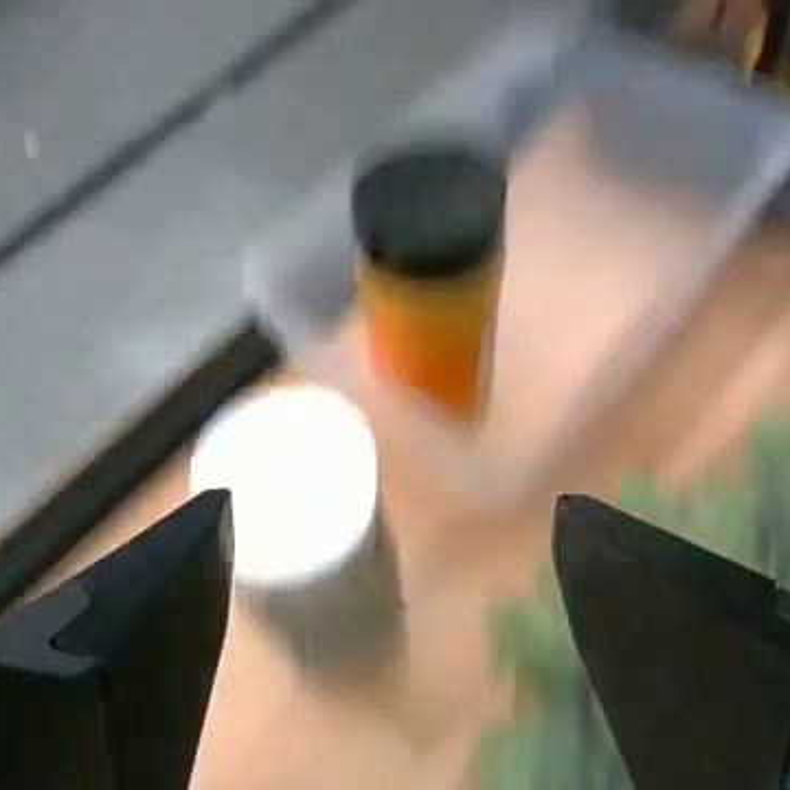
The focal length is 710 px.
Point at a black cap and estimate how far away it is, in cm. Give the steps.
Location: (429, 187)
Edges: (352, 210), (503, 210)
Size in pixels = 503 - 352 = 151 px
Physical size ~ 4.2 cm
Depth = focal length * physical size / size in pixels = 710 * 4.2 / 151 = 19.7 cm
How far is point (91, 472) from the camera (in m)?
0.282
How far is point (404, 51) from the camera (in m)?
1.794
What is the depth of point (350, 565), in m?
0.164
